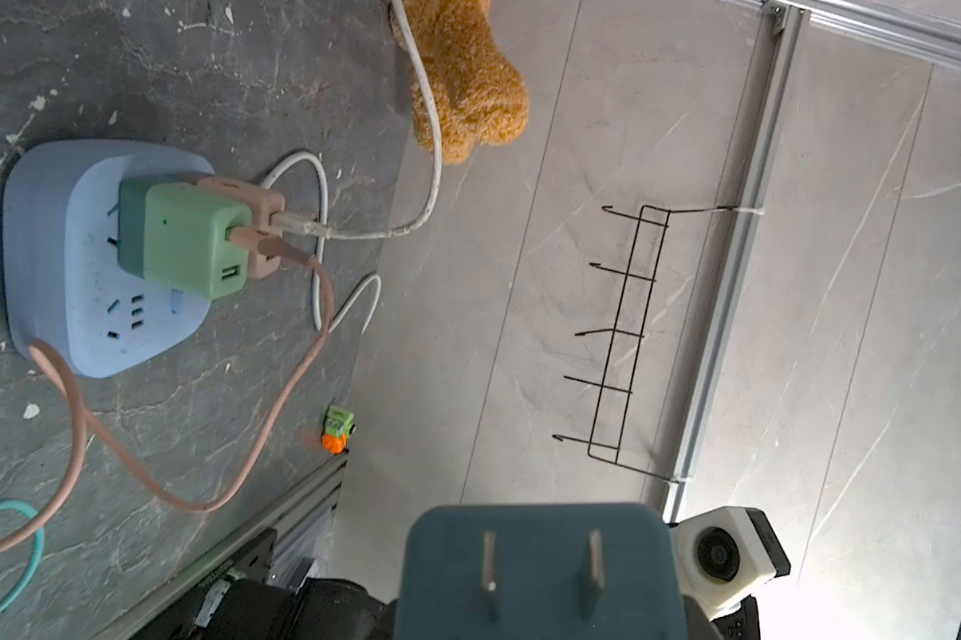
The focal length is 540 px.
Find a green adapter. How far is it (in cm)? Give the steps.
Location: (179, 253)
Endpoints: (167, 285), (197, 185)
Span in the image = √((197 - 167)² + (285 - 185)²) = 104 px
Actual span ≈ 4.4 cm
Depth = focal length × actual span / span in the image = 540 × 4.4 / 104 = 22.8 cm
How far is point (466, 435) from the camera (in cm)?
77.7
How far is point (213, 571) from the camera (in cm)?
44.9
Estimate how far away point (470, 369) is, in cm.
77.4
